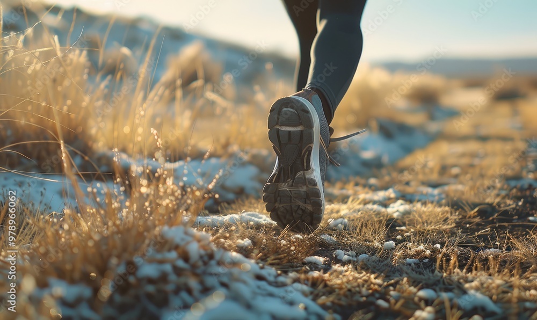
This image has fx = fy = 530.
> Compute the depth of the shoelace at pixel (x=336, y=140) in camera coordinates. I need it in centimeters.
99.1 centimeters
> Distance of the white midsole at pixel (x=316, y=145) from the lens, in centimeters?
87.0 centimeters
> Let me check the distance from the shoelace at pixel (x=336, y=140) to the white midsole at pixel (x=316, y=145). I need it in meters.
0.131 meters
